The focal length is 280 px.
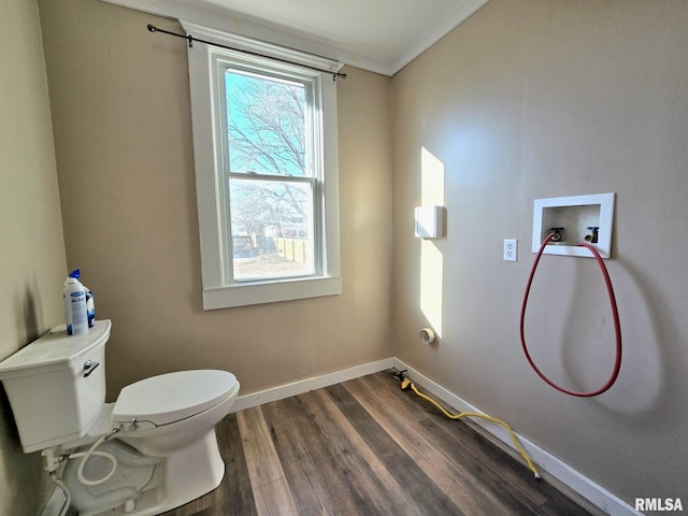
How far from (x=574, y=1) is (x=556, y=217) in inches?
34.4

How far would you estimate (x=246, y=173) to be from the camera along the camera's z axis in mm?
1827

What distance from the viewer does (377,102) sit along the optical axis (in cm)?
218

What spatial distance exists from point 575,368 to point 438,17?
6.63 feet

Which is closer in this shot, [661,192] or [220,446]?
[661,192]

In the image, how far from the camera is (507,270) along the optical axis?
1492 mm

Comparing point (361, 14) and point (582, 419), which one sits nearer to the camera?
point (582, 419)

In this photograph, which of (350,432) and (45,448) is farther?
(350,432)

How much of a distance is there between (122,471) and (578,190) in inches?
89.6

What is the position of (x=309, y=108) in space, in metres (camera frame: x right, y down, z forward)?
(-0.25, -1.06, 2.00)

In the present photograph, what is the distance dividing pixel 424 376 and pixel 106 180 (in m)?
2.33

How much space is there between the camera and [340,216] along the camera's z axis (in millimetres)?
2104

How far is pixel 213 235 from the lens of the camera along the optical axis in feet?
5.57

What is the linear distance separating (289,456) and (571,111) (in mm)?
2095

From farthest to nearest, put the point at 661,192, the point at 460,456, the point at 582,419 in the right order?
1. the point at 460,456
2. the point at 582,419
3. the point at 661,192

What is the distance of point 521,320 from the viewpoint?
52.4 inches

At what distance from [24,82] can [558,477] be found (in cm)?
290

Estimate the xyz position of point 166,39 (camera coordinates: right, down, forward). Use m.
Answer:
(-0.97, -1.19, 1.55)

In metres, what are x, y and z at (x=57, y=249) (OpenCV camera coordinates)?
(-1.38, -0.04, 1.37)

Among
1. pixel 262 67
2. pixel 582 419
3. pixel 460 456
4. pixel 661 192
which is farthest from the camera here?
pixel 262 67

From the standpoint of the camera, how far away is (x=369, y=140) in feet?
7.12

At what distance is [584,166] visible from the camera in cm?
117

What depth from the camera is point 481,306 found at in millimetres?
1648
